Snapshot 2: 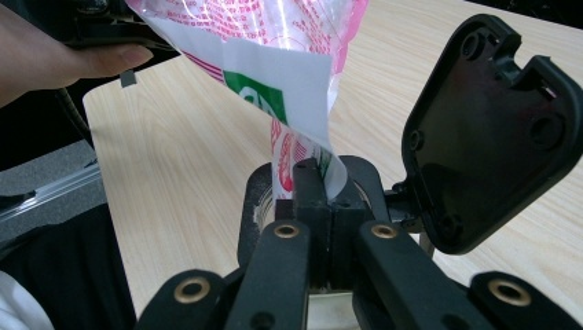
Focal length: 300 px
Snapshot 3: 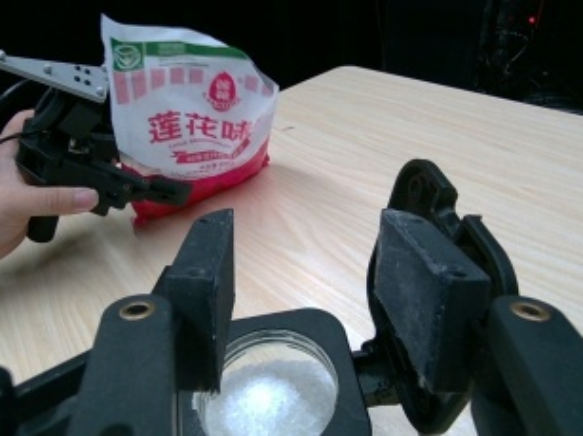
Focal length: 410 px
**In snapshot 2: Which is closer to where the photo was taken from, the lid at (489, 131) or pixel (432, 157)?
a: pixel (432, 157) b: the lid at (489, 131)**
b

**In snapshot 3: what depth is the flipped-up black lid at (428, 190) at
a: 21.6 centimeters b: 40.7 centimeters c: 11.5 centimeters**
c

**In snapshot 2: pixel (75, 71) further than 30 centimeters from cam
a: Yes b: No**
b

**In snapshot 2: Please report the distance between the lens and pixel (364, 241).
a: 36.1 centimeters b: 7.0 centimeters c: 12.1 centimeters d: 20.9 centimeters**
b

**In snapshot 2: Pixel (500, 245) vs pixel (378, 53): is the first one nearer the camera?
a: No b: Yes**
b

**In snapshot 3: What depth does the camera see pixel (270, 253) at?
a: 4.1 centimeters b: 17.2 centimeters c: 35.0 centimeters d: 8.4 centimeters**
c

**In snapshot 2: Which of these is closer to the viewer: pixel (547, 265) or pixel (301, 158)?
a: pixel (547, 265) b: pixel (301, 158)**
b

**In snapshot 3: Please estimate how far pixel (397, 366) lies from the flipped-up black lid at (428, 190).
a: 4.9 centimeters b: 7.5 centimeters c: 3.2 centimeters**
b

